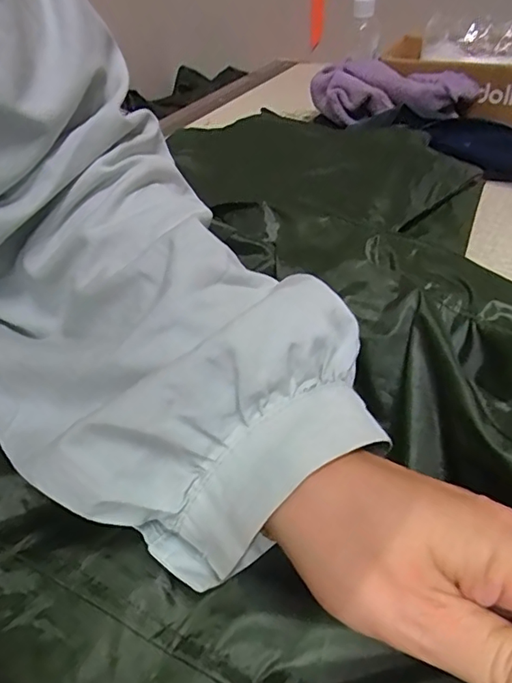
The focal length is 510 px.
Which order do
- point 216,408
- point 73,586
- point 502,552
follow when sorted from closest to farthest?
point 502,552
point 216,408
point 73,586

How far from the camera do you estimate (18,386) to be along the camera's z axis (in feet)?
0.75

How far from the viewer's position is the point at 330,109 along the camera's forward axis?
0.52 metres

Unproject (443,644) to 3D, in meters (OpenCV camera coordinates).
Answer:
(0.052, 0.084, 0.141)

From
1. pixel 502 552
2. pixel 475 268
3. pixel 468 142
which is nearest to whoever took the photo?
pixel 502 552

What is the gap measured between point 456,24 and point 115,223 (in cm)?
55.3

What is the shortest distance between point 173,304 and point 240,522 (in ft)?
0.27

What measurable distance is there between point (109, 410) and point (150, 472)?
0.03m

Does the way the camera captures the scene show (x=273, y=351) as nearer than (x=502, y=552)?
No

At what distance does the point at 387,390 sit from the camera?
0.24 meters

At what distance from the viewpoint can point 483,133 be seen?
0.47m

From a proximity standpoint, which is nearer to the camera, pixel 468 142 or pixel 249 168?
pixel 468 142

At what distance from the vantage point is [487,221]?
1.355 ft

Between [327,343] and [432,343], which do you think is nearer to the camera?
[327,343]

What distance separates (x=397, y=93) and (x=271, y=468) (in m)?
0.44

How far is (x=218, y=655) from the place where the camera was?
18.2 cm

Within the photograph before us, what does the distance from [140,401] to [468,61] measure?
0.57 meters

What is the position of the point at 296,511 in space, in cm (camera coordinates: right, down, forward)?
(1.3, 5.3, 15.8)

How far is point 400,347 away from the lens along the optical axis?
0.24 m

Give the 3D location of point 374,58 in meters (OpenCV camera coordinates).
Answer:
(0.121, -0.289, 0.519)

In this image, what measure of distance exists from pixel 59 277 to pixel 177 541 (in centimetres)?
13.4

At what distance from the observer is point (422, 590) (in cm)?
14.5

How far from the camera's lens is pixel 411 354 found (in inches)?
9.09
